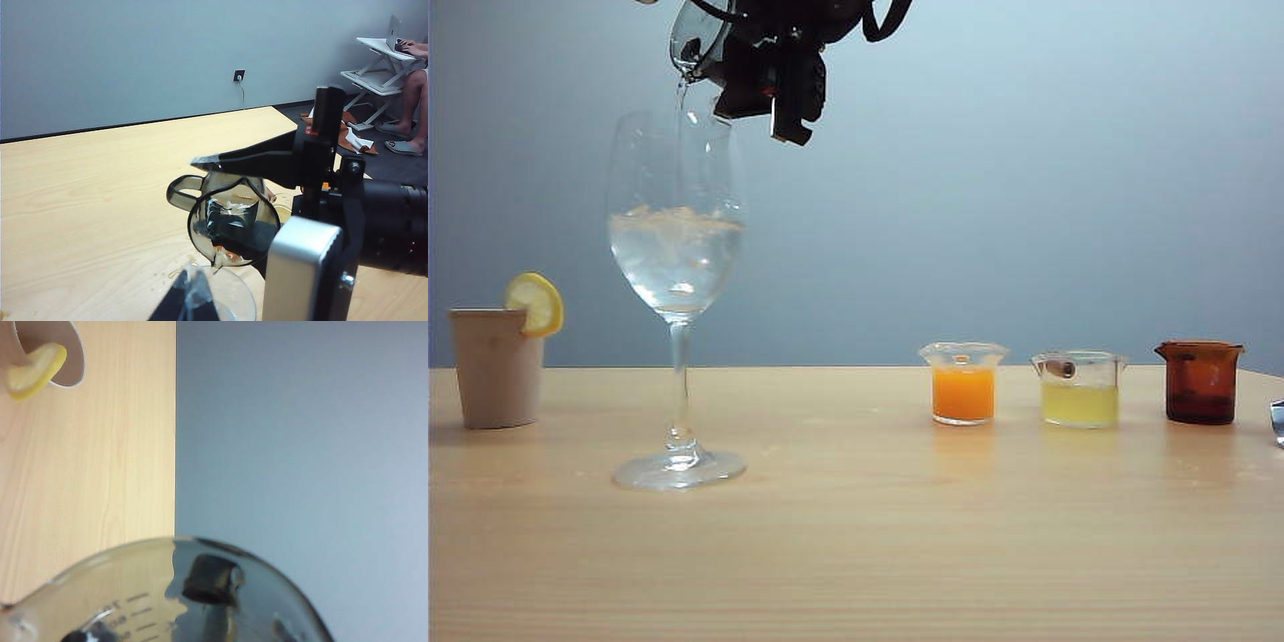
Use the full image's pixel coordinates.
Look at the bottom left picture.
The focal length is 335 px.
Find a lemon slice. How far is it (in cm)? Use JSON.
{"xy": [35, 369], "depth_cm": 24.1}
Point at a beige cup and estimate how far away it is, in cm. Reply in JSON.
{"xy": [71, 362], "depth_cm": 30.7}
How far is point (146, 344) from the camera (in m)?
0.629
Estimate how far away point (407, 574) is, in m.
0.544
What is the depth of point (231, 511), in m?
0.652
